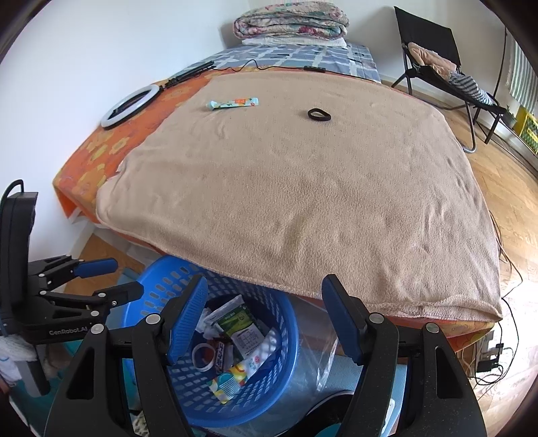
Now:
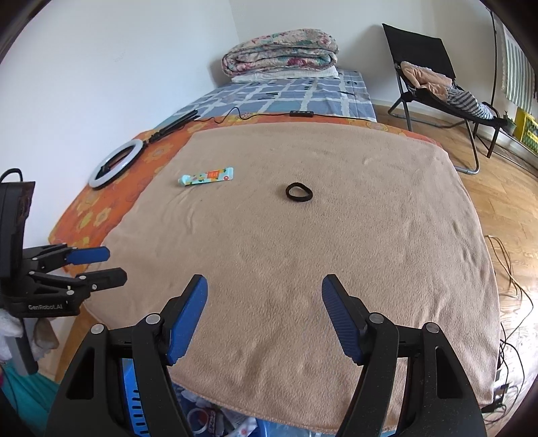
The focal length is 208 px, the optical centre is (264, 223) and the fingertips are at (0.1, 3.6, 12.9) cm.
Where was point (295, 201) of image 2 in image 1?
[316, 120]
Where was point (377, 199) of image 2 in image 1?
[384, 128]
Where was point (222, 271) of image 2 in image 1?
[256, 161]
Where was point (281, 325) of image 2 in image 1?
[314, 200]
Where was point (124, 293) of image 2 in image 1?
[149, 192]
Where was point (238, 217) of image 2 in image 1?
[267, 128]
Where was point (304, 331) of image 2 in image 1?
[335, 206]
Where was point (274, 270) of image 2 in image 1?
[304, 161]
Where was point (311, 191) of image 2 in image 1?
[330, 115]
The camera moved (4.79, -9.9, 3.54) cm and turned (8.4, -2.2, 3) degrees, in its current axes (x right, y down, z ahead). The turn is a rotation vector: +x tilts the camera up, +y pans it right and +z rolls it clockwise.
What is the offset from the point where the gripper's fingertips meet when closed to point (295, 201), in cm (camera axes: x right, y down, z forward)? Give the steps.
Same point in image 1: (316, 120)
Lens distortion: too large to triangulate
Depth ≈ 29.5 cm
Right of the camera = (x - centre x) × depth / focal length = (295 - 264) × 29.5 / 208 = 4.4 cm
Down from the camera = (y - centre y) × depth / focal length = (201 - 223) × 29.5 / 208 = -3.1 cm
From the fingertips = (right, down, depth) - fingertips = (4.4, -3.1, 29.5) - (0.1, 3.6, 12.9) = (4.3, -6.7, 16.6) cm
Would closing now pinch that exact spot? no
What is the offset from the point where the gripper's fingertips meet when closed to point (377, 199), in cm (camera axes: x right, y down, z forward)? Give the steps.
Same point in image 1: (384, 128)
Lens distortion: too large to triangulate
Depth ≈ 27.4 cm
Right of the camera ≈ 16.8 cm
Down from the camera ≈ -3.6 cm
From the fingertips = (right, down, depth) - fingertips = (16.8, -3.6, 27.4) - (0.1, 3.6, 12.9) = (16.7, -7.2, 14.5) cm
Would closing now pinch that exact spot? no
